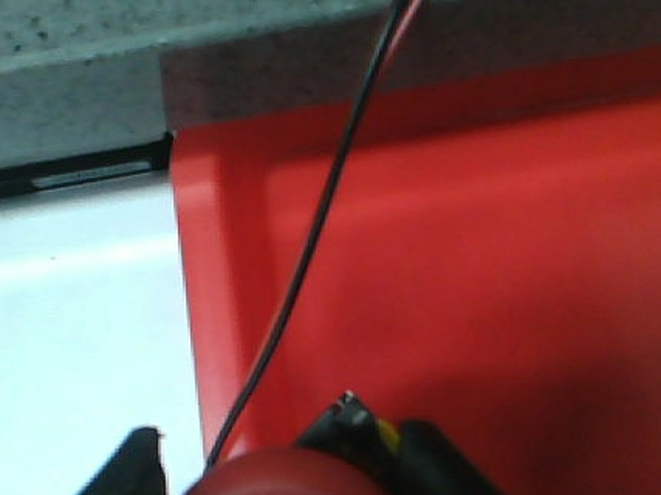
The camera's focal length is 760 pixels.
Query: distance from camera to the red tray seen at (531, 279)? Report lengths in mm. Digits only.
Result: 233
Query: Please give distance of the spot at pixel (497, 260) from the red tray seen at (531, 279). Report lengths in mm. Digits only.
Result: 11
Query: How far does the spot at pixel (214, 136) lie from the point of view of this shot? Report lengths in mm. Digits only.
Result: 214
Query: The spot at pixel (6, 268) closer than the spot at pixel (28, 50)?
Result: no
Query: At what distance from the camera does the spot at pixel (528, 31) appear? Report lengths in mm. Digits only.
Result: 174
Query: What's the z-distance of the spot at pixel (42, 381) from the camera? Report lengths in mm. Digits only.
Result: 230
